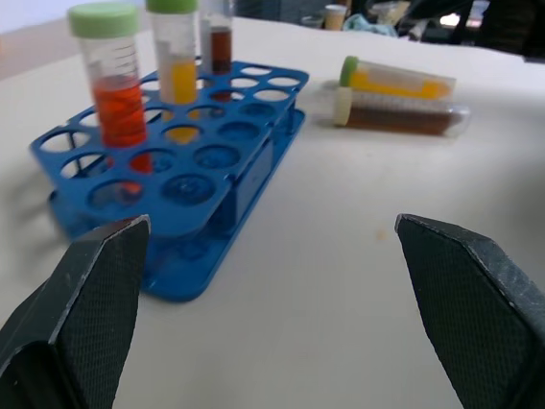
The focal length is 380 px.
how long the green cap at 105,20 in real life 33 mm
